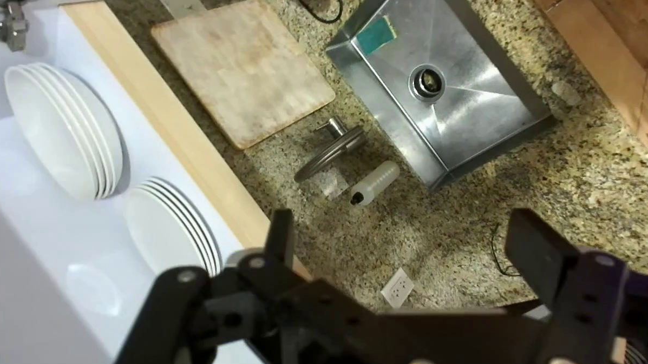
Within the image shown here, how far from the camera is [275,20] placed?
1214mm

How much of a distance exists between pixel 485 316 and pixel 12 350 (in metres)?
0.79

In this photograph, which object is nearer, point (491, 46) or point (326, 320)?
point (326, 320)

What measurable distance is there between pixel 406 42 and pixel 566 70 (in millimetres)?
436

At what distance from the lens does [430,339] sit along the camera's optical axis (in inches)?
3.43

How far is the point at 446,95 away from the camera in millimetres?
1107

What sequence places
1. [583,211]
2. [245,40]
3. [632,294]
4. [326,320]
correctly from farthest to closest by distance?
[245,40], [583,211], [632,294], [326,320]

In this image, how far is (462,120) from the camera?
3.655ft

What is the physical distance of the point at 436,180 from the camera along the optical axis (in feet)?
3.90

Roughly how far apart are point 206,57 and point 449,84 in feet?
2.13

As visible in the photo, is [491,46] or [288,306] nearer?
[288,306]

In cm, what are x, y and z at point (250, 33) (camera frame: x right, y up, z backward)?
(-21.0, 42.5, -114.3)

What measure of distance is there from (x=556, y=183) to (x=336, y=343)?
101.0 cm

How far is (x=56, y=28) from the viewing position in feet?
1.94

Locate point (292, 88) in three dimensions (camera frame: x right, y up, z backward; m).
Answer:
(-0.090, 0.270, -1.146)

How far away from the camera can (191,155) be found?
612 mm

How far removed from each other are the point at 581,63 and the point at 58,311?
1076 millimetres

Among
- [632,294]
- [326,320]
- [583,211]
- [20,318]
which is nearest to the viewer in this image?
[326,320]

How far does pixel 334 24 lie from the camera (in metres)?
1.11

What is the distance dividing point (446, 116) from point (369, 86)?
0.25 m

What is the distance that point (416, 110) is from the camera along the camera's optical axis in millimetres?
1182

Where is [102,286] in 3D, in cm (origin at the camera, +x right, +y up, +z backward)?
(-40.6, -19.2, -73.1)
